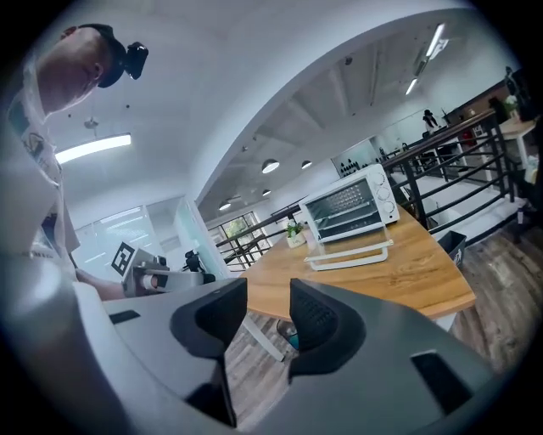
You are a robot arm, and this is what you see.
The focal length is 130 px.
Input: ok so the surface at (323, 293) and the surface at (188, 233), which one is further away from the camera in this shot
a: the surface at (188, 233)
b: the surface at (323, 293)
Output: a
Input: ok so the surface at (193, 257) and the surface at (168, 204), which one is further away from the camera in this shot
a: the surface at (168, 204)
b: the surface at (193, 257)
Output: b
Input: ok so the surface at (225, 129) and the surface at (161, 203), which one is further away from the camera in this shot
a: the surface at (161, 203)
b: the surface at (225, 129)
Output: a
Input: From where this photo was taken, how far away is the surface at (202, 170)?
a: 251 centimetres
b: 504 centimetres
Output: a
Input: Work out how far the surface at (225, 129) is from the surface at (193, 257).
a: 325 centimetres
b: 483 centimetres
Output: a
